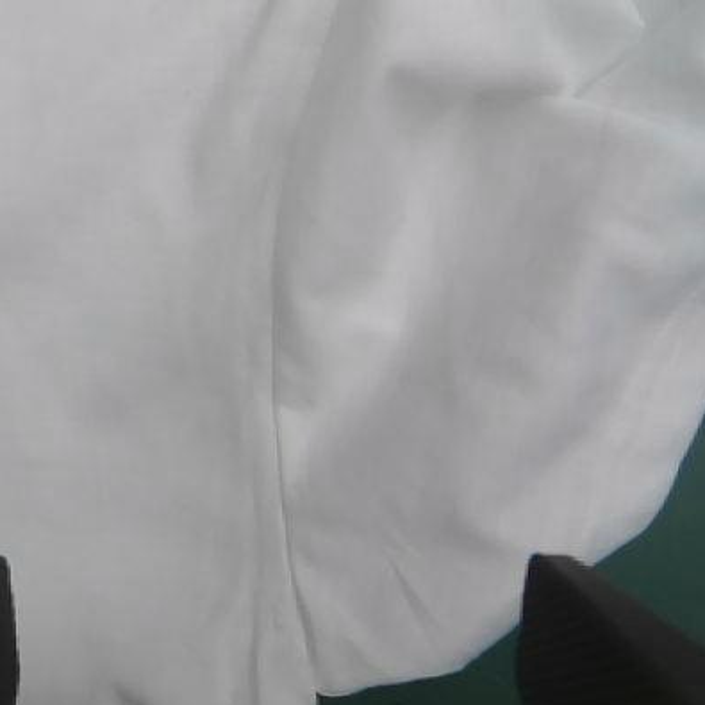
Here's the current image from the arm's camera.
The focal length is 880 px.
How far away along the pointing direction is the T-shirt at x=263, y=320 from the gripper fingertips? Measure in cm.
9.7 cm

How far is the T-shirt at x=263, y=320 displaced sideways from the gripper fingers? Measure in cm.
Right by 0.1 cm

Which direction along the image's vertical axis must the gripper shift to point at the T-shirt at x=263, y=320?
Up

